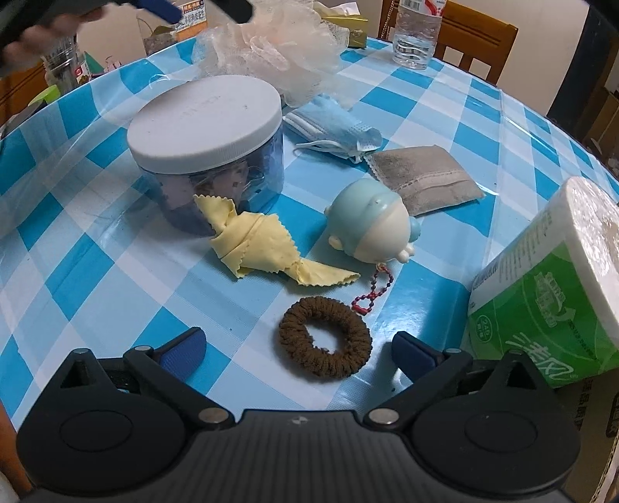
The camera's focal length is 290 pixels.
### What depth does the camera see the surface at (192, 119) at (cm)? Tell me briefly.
Seen from the camera, the surface at (192, 119) lies at a depth of 14.1 cm.

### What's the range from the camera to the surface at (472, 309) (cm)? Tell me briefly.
The depth of the surface at (472, 309) is 15.3 cm.

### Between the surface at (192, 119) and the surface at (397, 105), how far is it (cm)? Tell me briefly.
The Euclidean distance from the surface at (397, 105) to the surface at (192, 119) measures 24.2 cm.

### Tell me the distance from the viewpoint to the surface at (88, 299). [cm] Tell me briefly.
The z-distance from the camera to the surface at (88, 299) is 16.0 cm.

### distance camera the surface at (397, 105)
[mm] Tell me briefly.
The distance from the camera to the surface at (397, 105) is 279 mm.

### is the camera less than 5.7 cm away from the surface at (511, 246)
no

